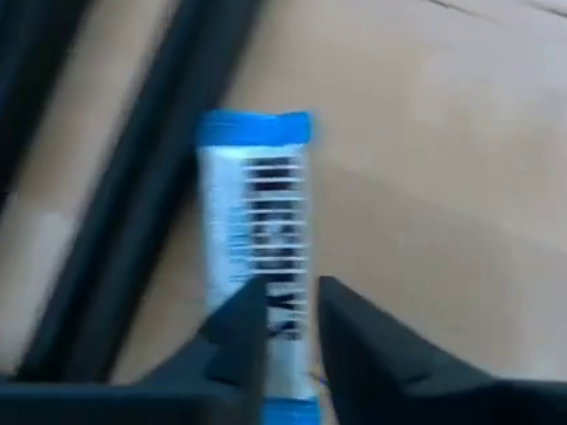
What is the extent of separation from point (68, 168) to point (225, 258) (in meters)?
0.058

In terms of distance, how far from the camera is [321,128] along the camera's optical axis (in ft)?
0.462

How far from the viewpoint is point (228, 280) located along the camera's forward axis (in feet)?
0.395

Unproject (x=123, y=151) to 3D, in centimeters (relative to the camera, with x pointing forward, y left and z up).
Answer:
(12.5, 4.7, 1.8)

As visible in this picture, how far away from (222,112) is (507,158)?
0.290ft

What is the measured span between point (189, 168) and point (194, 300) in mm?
41

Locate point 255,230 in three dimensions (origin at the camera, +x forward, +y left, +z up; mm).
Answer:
(122, 8, -5)

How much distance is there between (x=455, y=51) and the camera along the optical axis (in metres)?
0.143

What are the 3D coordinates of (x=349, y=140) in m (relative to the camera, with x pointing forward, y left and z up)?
(0.140, -0.021, 0.023)

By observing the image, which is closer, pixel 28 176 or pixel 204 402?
pixel 204 402

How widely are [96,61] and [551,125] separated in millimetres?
143

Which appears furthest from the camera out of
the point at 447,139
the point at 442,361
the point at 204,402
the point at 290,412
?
the point at 447,139

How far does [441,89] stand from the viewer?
142mm

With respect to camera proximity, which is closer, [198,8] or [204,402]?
[204,402]

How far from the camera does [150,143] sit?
0.126 meters

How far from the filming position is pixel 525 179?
0.138 meters

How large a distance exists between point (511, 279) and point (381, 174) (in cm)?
5.0

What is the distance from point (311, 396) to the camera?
0.395ft

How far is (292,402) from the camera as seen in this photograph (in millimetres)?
120

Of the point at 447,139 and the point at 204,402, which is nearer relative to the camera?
the point at 204,402

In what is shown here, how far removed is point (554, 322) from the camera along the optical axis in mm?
133

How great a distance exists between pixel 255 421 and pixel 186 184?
0.077m

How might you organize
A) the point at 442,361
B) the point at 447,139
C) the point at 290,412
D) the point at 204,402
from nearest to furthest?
1. the point at 204,402
2. the point at 442,361
3. the point at 290,412
4. the point at 447,139
